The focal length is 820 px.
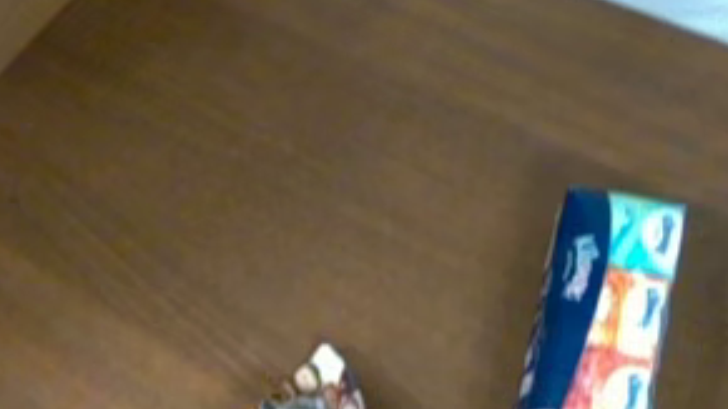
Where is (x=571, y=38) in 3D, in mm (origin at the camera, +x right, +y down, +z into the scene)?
(163, -130, 658)

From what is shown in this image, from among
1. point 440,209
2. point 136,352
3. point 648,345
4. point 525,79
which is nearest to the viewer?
point 648,345

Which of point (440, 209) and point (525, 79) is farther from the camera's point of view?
point (525, 79)

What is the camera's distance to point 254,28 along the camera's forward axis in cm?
68.4

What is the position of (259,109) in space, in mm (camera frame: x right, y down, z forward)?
(-82, -74, 641)

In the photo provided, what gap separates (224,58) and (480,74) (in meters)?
0.206

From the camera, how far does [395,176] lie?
0.600 meters

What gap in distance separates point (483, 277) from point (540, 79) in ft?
0.580

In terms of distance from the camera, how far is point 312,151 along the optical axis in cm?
61.7

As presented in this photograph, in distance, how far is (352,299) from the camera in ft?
1.810

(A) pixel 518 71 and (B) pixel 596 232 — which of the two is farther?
(A) pixel 518 71

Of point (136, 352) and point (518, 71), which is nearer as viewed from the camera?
point (136, 352)

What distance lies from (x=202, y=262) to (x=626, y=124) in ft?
1.072

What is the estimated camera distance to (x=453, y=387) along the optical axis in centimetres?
51.6

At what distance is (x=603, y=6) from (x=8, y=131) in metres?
0.487

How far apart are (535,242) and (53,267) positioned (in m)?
0.342

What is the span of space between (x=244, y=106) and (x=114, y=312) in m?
0.191

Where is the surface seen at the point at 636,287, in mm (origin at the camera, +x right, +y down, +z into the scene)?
(160, 49, 481)

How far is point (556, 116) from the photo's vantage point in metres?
0.620

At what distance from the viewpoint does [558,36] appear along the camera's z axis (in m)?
0.660

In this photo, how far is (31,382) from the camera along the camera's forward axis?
1.754 feet

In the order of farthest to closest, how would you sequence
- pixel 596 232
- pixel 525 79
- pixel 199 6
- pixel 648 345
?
pixel 199 6 > pixel 525 79 > pixel 596 232 > pixel 648 345

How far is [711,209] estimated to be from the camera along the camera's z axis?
0.571m
